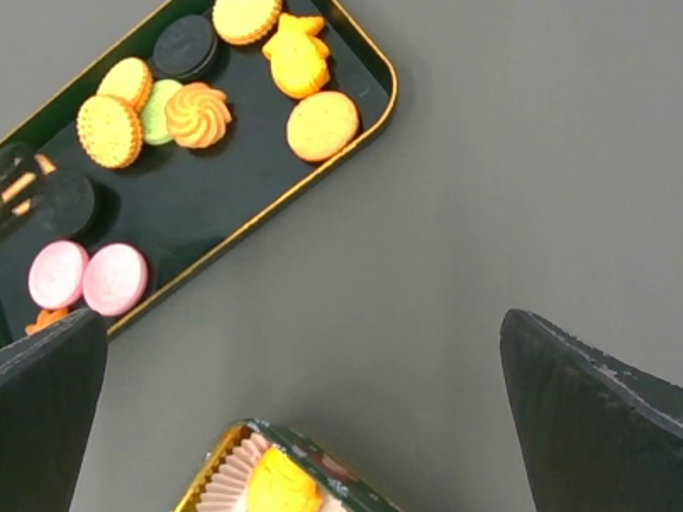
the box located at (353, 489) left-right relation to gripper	right
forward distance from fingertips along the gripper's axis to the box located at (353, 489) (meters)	0.022
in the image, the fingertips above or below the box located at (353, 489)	above
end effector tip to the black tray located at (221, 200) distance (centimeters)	26.7
